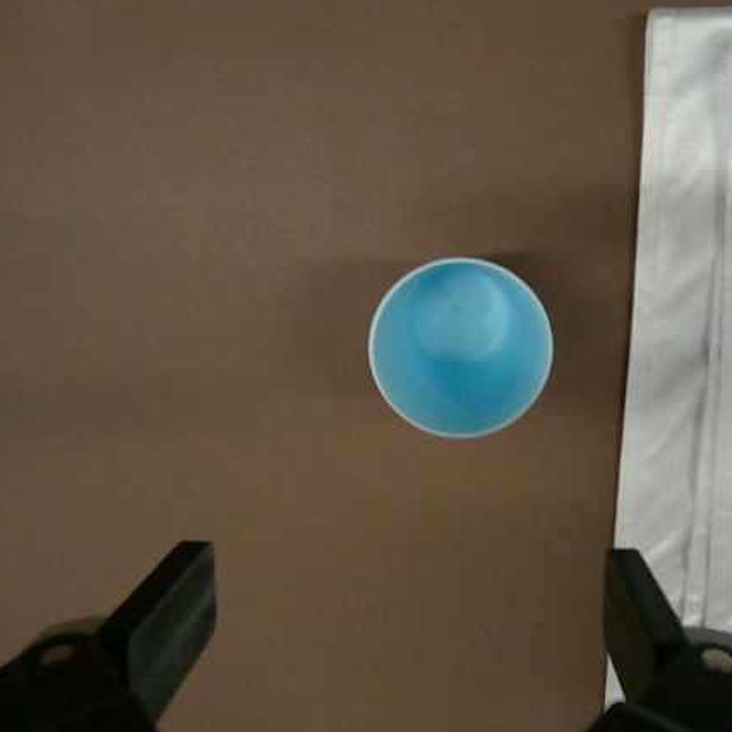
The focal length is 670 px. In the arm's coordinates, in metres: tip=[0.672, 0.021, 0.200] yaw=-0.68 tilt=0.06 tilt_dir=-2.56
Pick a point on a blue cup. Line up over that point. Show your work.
Blue cup: pixel (460, 342)
Spot straight below the gripper: (434, 429)
Error right in the image ≈ 0.010 m
Error up in the image ≈ 0.025 m
Image right, in the arm's axes = (cos(yaw), sin(yaw)) = (cos(-0.68), sin(-0.68)) = (0.778, -0.629)
Image up, in the arm's axes = (-sin(yaw), cos(yaw)) = (0.629, 0.778)
Move = error right × image right + error up × image up = 0.010 × (0.778, -0.629) + 0.025 × (0.629, 0.778) = (0.024, 0.013) m
New position = tip + move = (0.672, 0.021) + (0.024, 0.013) = (0.696, 0.034) m
Distance to move = √(0.024² + 0.013²) = 0.027 m
Lined up to begin with (within 0.02 m)? 0.027 ≥ 0.02, so no
